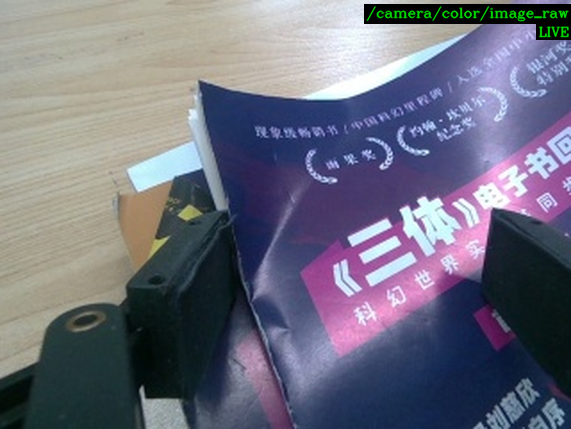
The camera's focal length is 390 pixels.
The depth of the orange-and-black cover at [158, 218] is 10.0cm.
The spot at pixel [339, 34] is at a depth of 21.7cm.
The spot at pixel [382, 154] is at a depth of 11.1cm.
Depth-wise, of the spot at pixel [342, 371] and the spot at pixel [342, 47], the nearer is the spot at pixel [342, 371].
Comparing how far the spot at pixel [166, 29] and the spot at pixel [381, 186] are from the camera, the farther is the spot at pixel [166, 29].
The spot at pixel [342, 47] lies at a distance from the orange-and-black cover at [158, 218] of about 15.8cm.
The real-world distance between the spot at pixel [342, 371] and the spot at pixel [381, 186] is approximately 4.8cm.
